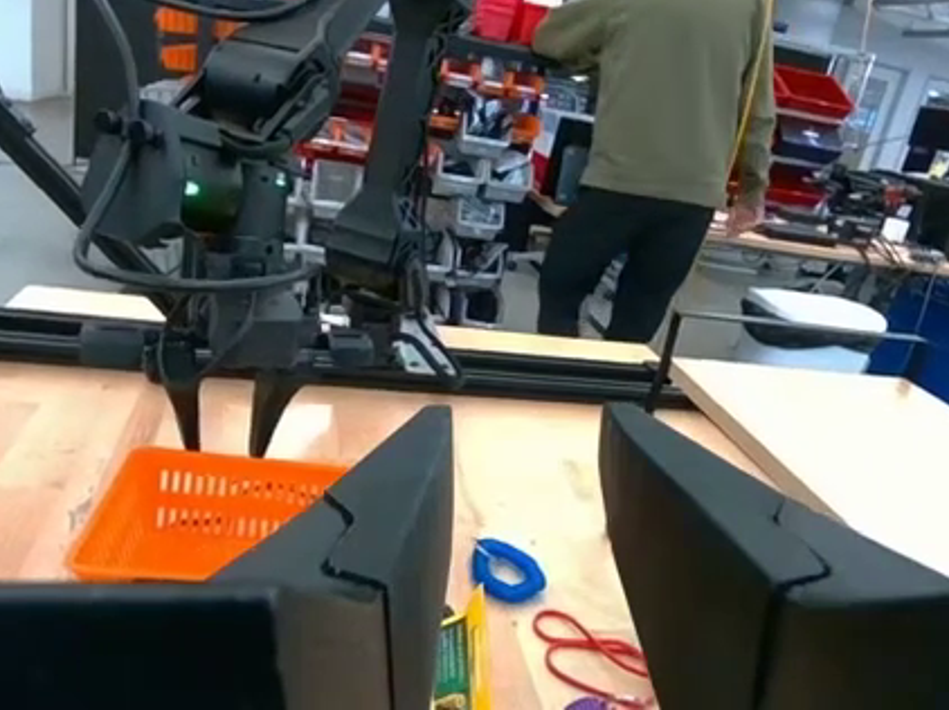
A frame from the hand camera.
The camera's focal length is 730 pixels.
does the gripper need to shift left to line up with the orange tray at (192, 506)
True or false?
True
Up or down, going by the wrist camera, to point the end effector at the orange tray at (192, 506)?
Down
Suppose you drive the end effector forward by 60 centimetres. Would you still come up short of the orange tray at (192, 506)? True or false?
False
